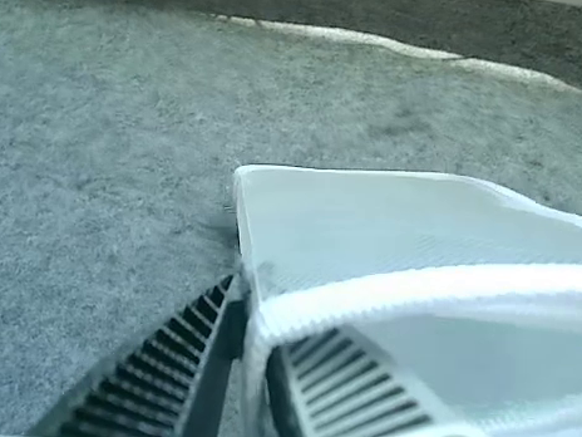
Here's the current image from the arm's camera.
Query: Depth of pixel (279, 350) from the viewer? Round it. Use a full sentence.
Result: In this image, the depth of pixel (279, 350) is roughly 0.11 m.
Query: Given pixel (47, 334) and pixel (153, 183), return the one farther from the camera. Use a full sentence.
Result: Of the pair pixel (47, 334) and pixel (153, 183), the one farther out is pixel (153, 183).
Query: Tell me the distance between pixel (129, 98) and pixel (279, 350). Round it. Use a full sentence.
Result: In the real scene, pixel (129, 98) and pixel (279, 350) are separated by 0.30 m, point to point.
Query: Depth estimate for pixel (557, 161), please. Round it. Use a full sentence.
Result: The estimated depth of pixel (557, 161) from the camera is 0.32 m.
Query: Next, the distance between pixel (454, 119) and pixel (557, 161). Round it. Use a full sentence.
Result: Between pixel (454, 119) and pixel (557, 161), the distance is 0.06 m.
